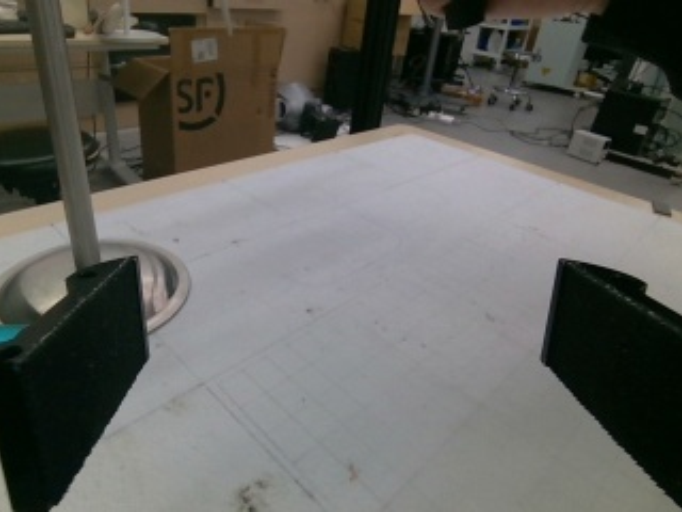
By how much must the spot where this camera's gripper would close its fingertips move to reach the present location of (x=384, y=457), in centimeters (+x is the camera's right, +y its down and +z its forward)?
(2.4, 10.4, 14.2)

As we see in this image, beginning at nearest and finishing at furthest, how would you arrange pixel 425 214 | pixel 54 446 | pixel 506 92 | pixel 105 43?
pixel 54 446
pixel 425 214
pixel 105 43
pixel 506 92

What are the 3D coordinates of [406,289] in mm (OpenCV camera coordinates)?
(55, 28, 405)

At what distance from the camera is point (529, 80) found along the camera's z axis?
4.60 m

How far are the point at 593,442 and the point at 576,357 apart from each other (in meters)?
0.25

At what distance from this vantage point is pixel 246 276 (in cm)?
38.8

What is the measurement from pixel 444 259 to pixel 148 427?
312 millimetres

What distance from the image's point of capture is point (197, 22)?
7.890ft

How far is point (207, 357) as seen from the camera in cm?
29.9

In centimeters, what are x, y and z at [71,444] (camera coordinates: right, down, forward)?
(-3.8, 2.7, 6.1)

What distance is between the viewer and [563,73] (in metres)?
4.43

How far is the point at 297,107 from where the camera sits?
101.34 inches

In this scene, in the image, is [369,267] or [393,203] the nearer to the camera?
[369,267]

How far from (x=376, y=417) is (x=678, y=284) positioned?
38.1cm

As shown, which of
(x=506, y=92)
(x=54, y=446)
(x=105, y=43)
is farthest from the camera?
(x=506, y=92)

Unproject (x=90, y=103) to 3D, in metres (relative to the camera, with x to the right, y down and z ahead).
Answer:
(-0.994, -0.605, 1.733)

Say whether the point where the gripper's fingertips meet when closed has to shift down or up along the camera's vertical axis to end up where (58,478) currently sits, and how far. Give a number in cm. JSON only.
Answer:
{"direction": "down", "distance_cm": 2.4}

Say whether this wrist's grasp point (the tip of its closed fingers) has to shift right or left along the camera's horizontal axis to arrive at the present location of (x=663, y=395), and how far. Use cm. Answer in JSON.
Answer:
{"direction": "right", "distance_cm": 4.7}

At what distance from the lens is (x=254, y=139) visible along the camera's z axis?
1.92 metres

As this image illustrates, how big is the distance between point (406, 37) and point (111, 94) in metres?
2.52

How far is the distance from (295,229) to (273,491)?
28.7 cm

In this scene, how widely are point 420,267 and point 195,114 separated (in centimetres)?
145.8

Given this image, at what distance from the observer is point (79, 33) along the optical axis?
1368mm

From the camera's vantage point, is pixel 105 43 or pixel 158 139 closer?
pixel 105 43

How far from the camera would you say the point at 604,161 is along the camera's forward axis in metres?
3.16

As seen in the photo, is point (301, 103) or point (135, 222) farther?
point (301, 103)

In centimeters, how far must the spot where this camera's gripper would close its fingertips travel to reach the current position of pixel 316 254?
32.2
